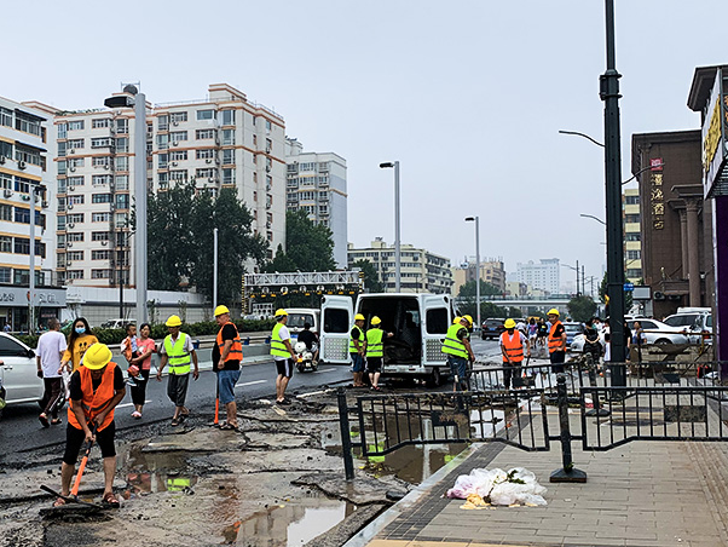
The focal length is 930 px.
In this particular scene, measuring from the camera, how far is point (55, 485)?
361 inches

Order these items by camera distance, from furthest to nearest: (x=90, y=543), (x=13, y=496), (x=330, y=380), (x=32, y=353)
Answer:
1. (x=330, y=380)
2. (x=32, y=353)
3. (x=13, y=496)
4. (x=90, y=543)

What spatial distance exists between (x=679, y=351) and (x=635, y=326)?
11.6 metres

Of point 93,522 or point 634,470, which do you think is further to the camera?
point 634,470

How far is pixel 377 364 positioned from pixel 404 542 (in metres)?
12.3

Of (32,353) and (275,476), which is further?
(32,353)

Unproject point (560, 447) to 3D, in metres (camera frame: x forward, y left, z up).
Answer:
(11.44, -2.37, -2.10)

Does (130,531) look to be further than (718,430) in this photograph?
No

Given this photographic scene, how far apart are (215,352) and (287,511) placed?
5957 mm

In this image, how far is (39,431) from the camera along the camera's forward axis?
43.6 ft

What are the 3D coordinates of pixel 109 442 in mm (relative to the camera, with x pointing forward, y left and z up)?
(8180, 2276, -1509)

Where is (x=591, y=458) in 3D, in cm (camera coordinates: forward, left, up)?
(1058, -253, -206)

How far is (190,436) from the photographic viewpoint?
1301cm

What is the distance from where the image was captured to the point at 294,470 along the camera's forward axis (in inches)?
413

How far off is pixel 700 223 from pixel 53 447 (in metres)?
54.6

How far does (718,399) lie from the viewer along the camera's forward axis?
921cm

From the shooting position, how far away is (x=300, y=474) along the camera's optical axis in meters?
10.2

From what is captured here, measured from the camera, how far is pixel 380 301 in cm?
2174

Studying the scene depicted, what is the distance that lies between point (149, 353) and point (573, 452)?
6.77m

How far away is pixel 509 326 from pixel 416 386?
15.2ft

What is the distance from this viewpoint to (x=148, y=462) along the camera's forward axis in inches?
425

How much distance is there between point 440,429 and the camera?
10637 mm

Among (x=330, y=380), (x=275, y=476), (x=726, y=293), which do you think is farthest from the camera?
(x=330, y=380)
